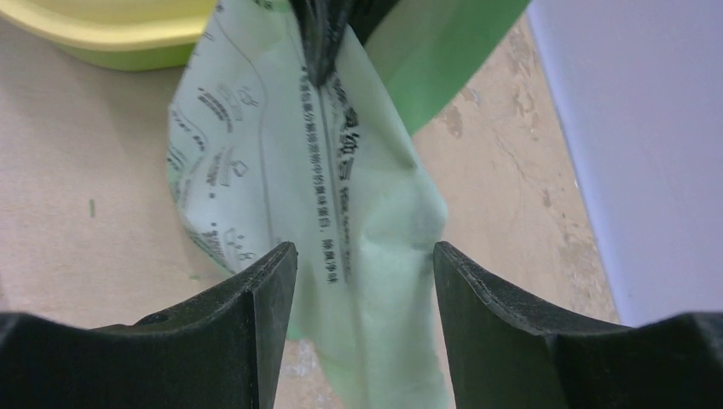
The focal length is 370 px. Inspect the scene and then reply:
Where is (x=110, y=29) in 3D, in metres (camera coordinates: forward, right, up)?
(0.197, -0.139, 0.098)

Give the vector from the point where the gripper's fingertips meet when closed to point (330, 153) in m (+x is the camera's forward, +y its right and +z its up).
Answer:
(0.015, -0.015, 0.040)

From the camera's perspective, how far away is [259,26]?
180 mm

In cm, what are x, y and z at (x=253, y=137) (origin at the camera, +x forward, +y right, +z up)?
(18.8, -5.8, 3.7)

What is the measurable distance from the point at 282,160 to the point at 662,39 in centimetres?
47.0

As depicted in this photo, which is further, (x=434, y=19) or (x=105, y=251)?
(x=105, y=251)

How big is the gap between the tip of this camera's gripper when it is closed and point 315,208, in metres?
0.036

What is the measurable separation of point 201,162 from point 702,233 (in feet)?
1.728

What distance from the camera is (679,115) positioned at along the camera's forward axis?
41.4 centimetres

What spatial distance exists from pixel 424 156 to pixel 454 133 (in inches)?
2.10

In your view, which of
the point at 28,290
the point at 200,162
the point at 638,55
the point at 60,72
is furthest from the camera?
the point at 638,55

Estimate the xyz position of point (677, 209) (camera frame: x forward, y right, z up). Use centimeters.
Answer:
(43.6, 36.8, 0.2)

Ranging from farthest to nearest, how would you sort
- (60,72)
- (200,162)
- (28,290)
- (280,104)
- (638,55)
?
(638,55) > (60,72) > (28,290) > (200,162) > (280,104)

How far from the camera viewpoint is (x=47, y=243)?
241mm

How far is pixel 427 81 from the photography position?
0.160 meters

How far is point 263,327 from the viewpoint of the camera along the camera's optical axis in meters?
0.101

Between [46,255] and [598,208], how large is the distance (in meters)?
0.597

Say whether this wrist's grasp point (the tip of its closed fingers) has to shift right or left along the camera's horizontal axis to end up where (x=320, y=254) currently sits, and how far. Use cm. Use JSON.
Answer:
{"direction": "left", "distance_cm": 2.0}

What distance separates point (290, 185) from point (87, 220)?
0.175 m

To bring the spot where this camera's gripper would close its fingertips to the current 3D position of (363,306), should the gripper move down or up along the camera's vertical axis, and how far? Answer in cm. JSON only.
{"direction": "down", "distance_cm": 2.2}

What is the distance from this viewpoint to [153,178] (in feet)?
0.900

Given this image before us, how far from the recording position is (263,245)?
18.1cm

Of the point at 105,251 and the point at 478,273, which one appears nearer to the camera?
the point at 478,273

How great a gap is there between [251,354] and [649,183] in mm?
530

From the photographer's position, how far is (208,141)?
0.208 meters

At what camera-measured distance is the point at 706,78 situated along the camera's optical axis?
15.34 inches

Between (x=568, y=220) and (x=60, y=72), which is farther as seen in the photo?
(x=568, y=220)
